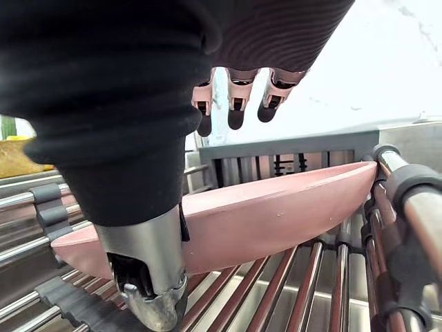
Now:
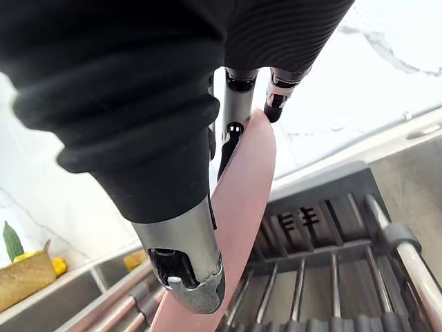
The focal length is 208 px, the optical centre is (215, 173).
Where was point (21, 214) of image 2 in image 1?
hidden
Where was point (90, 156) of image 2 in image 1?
on the gripper
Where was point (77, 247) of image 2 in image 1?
hidden
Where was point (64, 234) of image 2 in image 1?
hidden
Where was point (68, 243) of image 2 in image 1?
hidden
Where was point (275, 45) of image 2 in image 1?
on the gripper
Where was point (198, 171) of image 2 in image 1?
on the gripper
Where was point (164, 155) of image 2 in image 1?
on the gripper
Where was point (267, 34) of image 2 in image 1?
on the gripper
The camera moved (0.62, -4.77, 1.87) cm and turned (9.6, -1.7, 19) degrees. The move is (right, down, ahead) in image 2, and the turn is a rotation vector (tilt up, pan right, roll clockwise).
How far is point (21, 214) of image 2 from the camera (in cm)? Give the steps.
Same point in image 1: hidden, so can't triangulate
Depth by eye ≈ 76.5 cm
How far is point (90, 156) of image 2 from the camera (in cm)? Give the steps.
Same point in image 1: it moves with the camera, so can't triangulate
Depth by eye ≈ 5.2 cm
